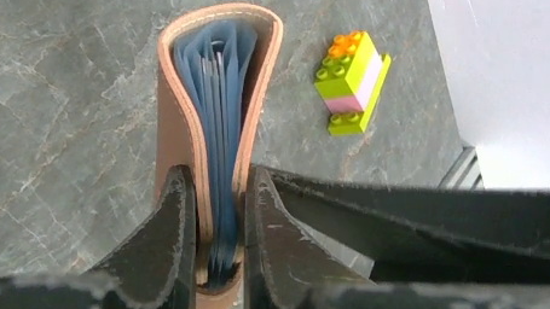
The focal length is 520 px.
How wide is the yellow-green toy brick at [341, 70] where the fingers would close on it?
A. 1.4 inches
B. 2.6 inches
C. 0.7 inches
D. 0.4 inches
A
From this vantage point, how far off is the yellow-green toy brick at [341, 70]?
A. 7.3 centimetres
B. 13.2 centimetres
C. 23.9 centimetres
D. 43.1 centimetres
D
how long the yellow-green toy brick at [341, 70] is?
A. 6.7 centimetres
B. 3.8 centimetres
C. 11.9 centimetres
A
